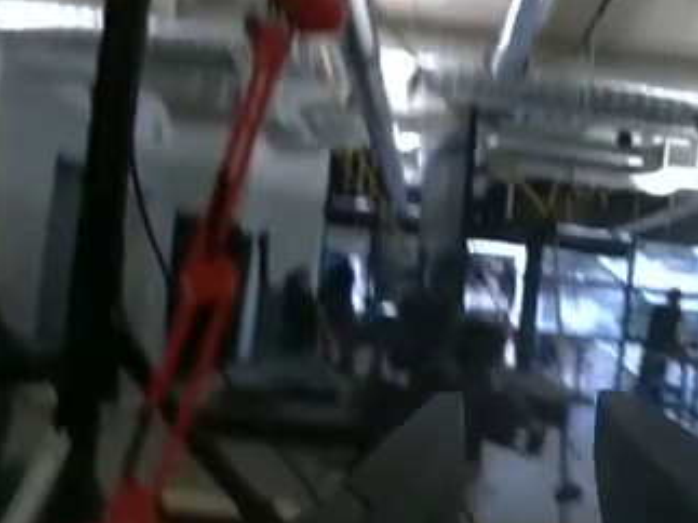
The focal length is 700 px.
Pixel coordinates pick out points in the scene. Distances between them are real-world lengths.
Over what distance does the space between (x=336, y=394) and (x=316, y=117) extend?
129.31 inches

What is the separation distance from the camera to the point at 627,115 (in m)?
4.11

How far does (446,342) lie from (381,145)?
3687 mm

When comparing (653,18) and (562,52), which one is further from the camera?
(562,52)

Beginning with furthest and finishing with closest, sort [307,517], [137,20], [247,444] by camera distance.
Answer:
[247,444], [137,20], [307,517]

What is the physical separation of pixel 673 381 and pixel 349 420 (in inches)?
146.49

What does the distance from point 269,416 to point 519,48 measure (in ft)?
9.63

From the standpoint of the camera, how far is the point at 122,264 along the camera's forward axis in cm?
77.2

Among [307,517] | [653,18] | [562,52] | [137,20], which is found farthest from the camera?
[562,52]

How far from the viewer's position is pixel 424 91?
4267 mm

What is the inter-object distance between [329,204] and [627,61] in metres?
1.96

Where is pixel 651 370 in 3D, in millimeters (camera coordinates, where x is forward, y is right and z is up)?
(4314, 1978, -712)

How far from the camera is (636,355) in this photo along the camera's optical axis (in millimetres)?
4346

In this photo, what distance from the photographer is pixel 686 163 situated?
4.50 meters

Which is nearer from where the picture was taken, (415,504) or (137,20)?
(415,504)

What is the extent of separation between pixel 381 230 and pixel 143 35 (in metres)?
3.64

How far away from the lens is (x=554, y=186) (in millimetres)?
4633

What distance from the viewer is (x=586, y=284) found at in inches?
176.31

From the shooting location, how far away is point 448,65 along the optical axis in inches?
159.98

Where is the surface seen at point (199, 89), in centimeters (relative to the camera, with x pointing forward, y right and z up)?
(404.1, -78.3, 92.6)

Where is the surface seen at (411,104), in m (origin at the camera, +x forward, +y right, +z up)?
(4.251, 0.389, 0.935)

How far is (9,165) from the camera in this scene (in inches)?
162.95

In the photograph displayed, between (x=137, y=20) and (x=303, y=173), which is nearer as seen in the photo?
(x=137, y=20)
